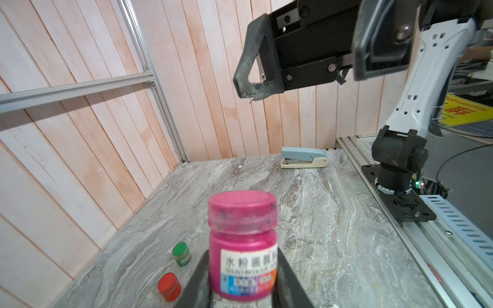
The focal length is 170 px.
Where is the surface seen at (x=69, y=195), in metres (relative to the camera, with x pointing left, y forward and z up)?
(0.429, 0.429, -0.089)

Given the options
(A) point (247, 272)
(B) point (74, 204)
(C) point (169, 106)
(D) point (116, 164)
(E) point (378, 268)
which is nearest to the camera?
(A) point (247, 272)

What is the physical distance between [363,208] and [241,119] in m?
0.502

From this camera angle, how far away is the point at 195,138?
80.4cm

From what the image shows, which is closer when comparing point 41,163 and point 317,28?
point 317,28

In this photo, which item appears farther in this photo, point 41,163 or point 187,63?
point 187,63

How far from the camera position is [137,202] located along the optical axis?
1.975 ft

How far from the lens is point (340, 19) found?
0.134 m

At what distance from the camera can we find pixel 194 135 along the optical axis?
79.7 centimetres

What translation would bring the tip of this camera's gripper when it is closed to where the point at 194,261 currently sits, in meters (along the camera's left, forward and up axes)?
(0.106, 0.287, -0.165)

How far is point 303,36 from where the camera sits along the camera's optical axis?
148 millimetres

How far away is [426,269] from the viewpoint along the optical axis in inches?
11.03

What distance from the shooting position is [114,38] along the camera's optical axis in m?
0.567

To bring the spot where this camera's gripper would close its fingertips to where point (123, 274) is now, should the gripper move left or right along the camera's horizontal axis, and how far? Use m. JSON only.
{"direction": "left", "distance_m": 0.272}

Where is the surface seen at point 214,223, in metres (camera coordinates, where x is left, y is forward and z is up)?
(0.012, 0.073, -0.026)

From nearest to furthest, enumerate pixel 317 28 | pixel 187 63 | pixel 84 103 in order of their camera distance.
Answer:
pixel 317 28
pixel 84 103
pixel 187 63

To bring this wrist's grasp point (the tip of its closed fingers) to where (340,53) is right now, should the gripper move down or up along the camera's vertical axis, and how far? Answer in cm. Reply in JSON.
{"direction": "up", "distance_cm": 13.1}

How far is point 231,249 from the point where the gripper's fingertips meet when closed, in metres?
0.033

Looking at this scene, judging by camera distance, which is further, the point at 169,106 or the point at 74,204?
the point at 169,106

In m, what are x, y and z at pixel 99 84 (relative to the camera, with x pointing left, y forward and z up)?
(0.410, 0.492, 0.194)

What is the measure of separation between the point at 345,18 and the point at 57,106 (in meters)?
0.607

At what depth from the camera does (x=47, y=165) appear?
39.9 cm

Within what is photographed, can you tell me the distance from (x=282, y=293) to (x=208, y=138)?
2.479ft

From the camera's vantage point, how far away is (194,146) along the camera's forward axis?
2.705ft

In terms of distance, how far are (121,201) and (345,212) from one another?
64.3 centimetres

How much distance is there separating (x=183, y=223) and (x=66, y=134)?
0.365m

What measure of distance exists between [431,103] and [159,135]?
816 millimetres
